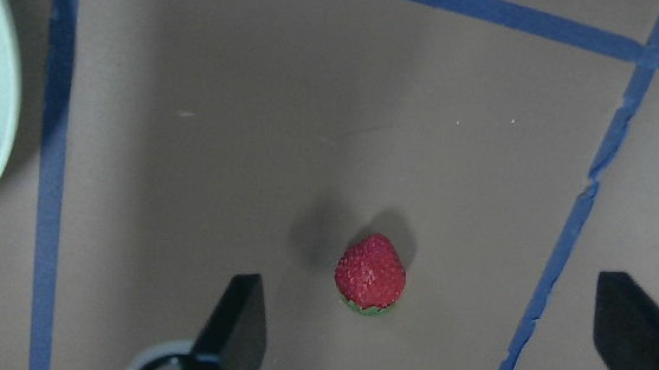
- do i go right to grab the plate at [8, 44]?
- Nope
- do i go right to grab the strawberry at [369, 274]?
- Nope
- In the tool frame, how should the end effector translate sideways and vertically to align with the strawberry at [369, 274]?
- 2.2 cm to the left, 3.4 cm down
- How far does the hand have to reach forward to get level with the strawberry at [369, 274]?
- About 8.4 cm
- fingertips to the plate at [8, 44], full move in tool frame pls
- 14.4 cm to the left, 6.9 cm up, 4.4 cm forward
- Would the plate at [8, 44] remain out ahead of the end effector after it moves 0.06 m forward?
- Nope
